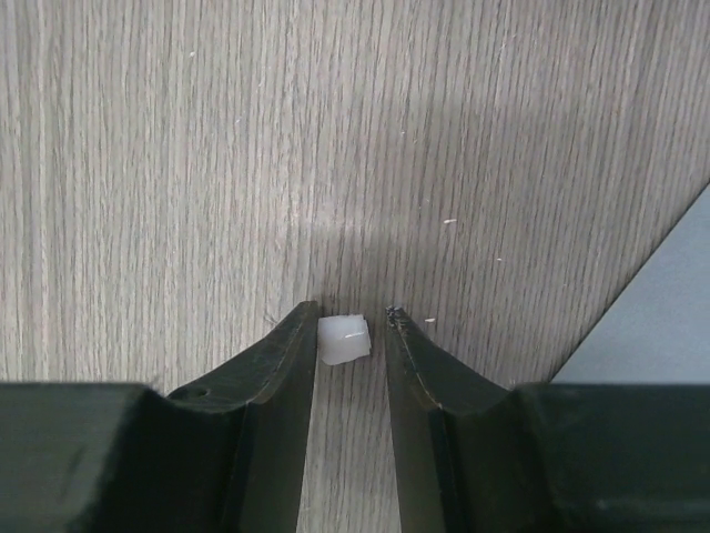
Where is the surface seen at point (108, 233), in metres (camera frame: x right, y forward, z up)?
(-0.090, 0.155, 0.012)

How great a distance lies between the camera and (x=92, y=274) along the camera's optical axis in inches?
6.22

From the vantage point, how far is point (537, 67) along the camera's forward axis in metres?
0.136

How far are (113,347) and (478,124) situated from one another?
153 mm

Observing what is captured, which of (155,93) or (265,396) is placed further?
(155,93)

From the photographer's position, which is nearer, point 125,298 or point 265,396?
point 265,396

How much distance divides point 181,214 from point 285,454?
0.306 ft

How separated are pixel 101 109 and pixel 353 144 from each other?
89mm

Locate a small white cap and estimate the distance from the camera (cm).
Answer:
(344,340), 14.6 cm

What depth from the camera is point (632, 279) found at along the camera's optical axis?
0.143 metres

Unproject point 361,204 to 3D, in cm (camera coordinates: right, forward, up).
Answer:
(0.1, 14.7, 2.1)

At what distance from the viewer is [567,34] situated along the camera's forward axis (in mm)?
134

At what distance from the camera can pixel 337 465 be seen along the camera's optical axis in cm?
16.1

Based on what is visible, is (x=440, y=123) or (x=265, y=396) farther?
(x=440, y=123)

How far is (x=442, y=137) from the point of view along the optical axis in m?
0.142

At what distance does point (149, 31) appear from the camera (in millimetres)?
144

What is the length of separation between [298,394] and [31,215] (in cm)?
12.2

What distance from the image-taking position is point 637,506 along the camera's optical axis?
2.9 centimetres
